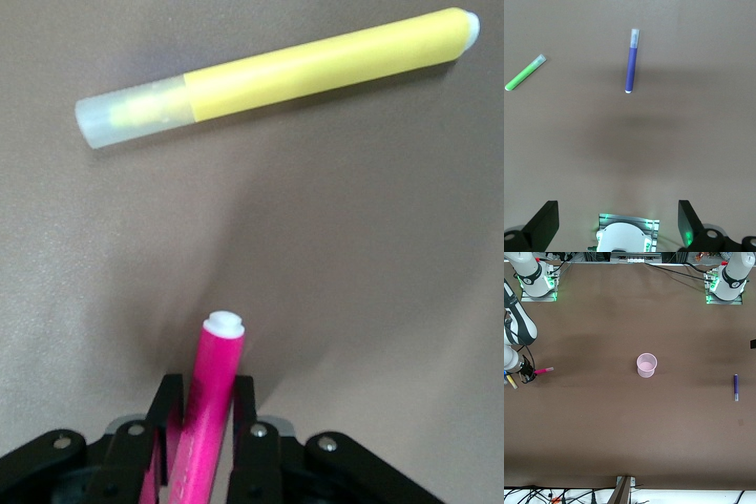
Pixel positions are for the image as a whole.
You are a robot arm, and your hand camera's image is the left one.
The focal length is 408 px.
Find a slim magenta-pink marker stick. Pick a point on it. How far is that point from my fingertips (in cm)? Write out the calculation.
Where the fingertips would meet: pixel (210, 401), depth ≈ 16.4 cm
Slim magenta-pink marker stick: pixel (208, 403), depth ≈ 14.6 cm
Forward = object depth - fingertip depth = 14.6 - 16.4 = -1.8 cm
Right of the fingertips ≈ 0.0 cm
Down from the fingertips ≈ -0.6 cm
Straight-line distance = sqrt(forward^2 + right^2 + down^2) = sqrt((-1.8)^2 + 0.0^2 + (-0.6)^2) = 1.9 cm
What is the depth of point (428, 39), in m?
0.130
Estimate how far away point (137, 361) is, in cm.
15.3
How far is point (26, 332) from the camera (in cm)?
14.7
